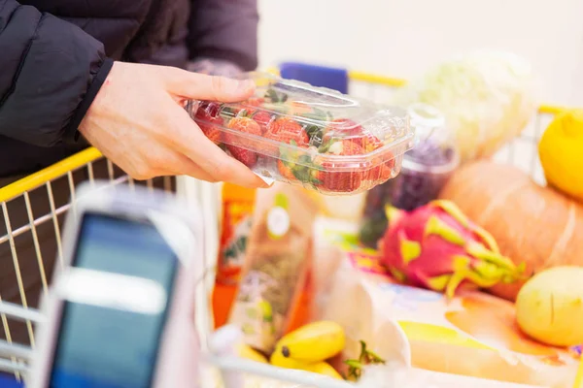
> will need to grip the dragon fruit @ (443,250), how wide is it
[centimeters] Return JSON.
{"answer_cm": 8.2}
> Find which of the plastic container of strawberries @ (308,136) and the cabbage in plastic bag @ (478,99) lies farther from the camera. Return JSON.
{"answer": "cabbage in plastic bag"}
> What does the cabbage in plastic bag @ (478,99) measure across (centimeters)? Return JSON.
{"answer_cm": 14.7}
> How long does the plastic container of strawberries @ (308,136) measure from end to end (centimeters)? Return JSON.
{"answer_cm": 18.0}
